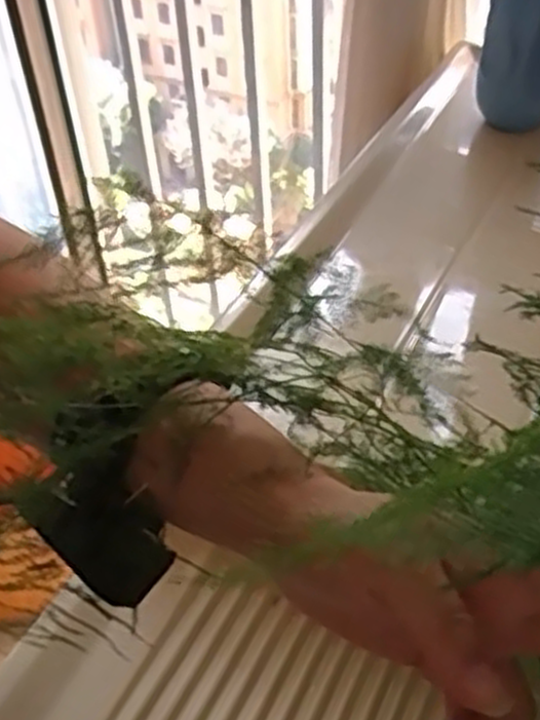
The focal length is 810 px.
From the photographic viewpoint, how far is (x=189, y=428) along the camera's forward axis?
319 millimetres

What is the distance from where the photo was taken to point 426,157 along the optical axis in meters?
1.164

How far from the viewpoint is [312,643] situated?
0.489 m

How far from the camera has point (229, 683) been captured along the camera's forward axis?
472 millimetres

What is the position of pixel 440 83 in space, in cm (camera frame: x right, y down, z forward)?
(21.5, -33.8, 99.4)

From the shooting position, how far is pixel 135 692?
1.504 feet

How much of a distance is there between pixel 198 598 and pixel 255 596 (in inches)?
1.32

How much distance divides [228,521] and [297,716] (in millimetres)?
207

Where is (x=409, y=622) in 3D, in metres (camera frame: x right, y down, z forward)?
(0.045, 0.084, 0.252)

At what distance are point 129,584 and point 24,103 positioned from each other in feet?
4.760

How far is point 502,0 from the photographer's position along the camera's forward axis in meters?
0.752

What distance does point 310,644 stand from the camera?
19.21 inches

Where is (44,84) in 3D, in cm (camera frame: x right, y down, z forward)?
(-36.0, -45.2, 143.6)

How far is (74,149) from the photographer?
4.841 ft

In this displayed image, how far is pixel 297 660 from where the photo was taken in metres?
0.482
